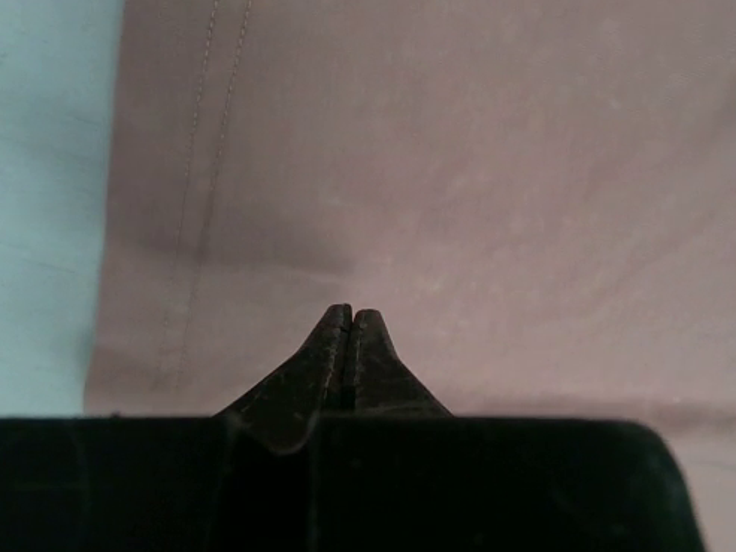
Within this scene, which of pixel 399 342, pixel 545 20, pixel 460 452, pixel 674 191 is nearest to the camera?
pixel 460 452

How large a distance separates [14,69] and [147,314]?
0.07 meters

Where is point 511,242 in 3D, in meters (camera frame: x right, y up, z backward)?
(0.040, 0.009, -0.161)

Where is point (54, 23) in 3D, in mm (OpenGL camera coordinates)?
(-67, 54, -123)

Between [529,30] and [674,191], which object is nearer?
[529,30]

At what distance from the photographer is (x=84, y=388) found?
7.34 inches

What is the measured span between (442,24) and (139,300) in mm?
110

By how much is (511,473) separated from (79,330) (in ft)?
0.55

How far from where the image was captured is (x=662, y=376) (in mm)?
196

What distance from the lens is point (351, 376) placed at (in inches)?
3.88

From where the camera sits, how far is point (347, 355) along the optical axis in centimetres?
11.0

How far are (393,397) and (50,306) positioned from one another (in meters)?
0.12

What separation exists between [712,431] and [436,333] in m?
0.12

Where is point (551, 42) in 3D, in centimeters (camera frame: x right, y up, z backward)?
(4.2, 5.3, -13.0)

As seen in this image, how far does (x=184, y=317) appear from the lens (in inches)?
6.74

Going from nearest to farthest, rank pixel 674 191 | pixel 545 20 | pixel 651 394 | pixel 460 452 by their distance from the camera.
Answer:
pixel 460 452, pixel 545 20, pixel 674 191, pixel 651 394

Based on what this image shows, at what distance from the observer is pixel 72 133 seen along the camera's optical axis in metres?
0.14

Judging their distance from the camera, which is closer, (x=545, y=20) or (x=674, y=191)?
(x=545, y=20)

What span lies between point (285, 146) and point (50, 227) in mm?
66

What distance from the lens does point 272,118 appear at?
0.14 meters

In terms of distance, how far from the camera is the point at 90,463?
0.03 metres

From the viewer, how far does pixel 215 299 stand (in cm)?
16.8

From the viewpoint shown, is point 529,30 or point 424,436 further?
point 529,30
